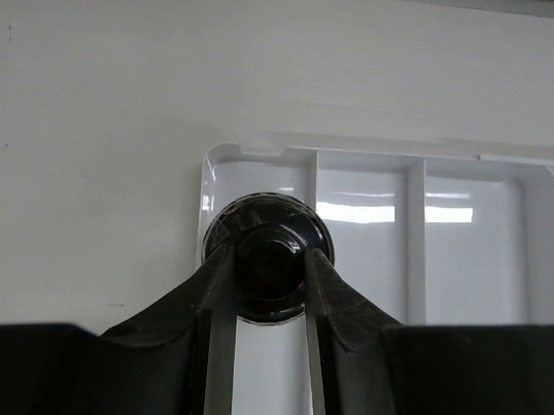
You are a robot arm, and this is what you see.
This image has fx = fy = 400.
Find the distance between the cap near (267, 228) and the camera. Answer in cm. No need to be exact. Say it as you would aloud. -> Fifteen centimetres.
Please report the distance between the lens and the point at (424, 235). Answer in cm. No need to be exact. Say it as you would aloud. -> Thirty-one centimetres.
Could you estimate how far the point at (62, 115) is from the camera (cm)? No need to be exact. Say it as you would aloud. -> Thirty-one centimetres.
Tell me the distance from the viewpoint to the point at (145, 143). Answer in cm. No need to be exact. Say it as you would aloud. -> Thirty-one centimetres.
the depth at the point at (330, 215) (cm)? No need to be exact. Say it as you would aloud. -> Thirty-one centimetres.
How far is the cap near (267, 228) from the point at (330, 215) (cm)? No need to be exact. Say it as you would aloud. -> Sixteen centimetres.
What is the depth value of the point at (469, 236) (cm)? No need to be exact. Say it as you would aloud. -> Thirty-one centimetres.
